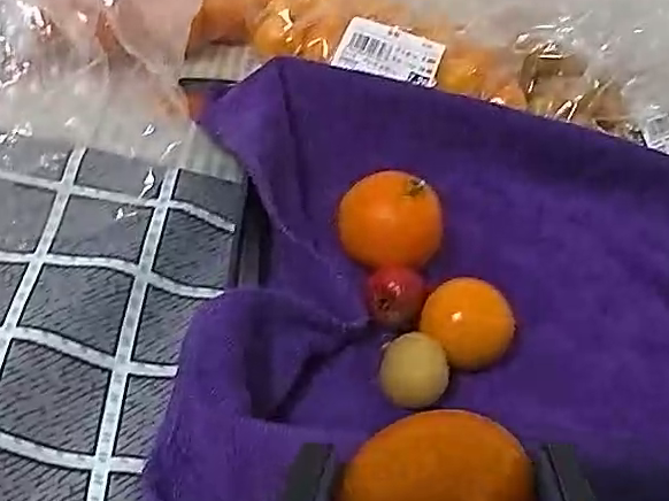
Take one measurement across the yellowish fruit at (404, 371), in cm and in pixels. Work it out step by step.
True size: about 2.4 cm
Edge pixels: (378, 371), (450, 371)
Size in pixels = 450 - 378 = 72 px
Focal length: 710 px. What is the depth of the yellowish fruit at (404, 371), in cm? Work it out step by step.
Depth = focal length * true size / size in pixels = 710 * 2.4 / 72 = 23.7 cm
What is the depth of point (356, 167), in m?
0.33
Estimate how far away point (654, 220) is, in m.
0.39
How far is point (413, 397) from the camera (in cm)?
23.8
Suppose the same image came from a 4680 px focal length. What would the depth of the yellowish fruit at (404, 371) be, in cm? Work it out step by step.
Depth = focal length * true size / size in pixels = 4680 * 2.4 / 72 = 156.0 cm
